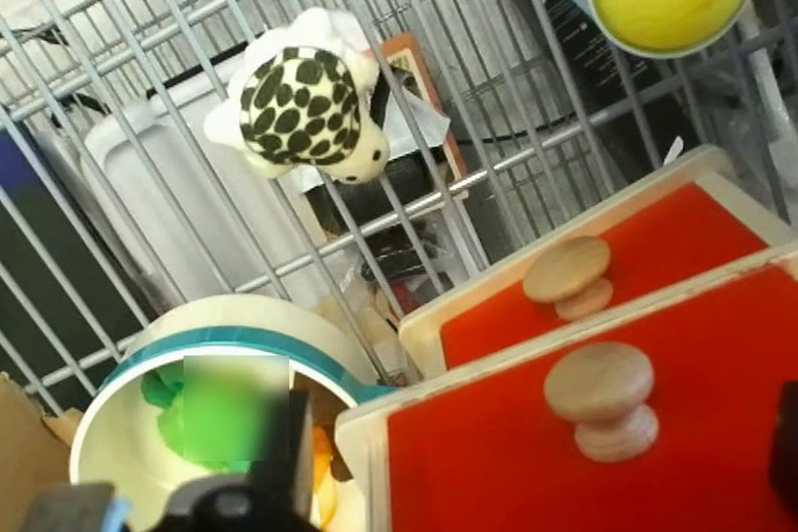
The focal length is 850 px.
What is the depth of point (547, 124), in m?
1.020
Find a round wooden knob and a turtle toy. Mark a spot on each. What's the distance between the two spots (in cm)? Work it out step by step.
Round wooden knob: pixel (601, 382), depth: about 18.8 cm
Turtle toy: pixel (306, 103), depth: about 29.9 cm
Gap across the image: about 11.8 cm
Depth gap = 29.9 - 18.8 = 11.1 cm
Distance = sqrt(gap across the image^2 + depth gap^2) = sqrt(11.8^2 + 11.1^2) = 16.2 cm
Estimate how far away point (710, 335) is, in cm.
21.4
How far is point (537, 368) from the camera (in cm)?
23.3
